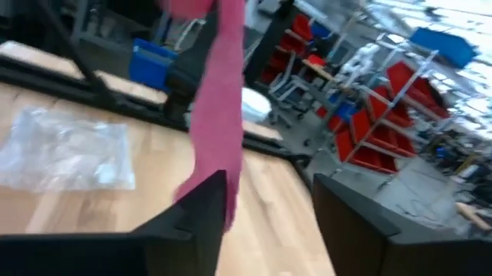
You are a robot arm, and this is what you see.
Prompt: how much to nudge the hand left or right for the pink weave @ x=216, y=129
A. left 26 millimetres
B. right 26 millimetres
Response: A

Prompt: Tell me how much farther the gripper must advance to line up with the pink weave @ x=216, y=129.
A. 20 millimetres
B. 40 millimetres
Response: A

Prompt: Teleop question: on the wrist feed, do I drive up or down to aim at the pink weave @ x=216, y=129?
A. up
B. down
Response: A

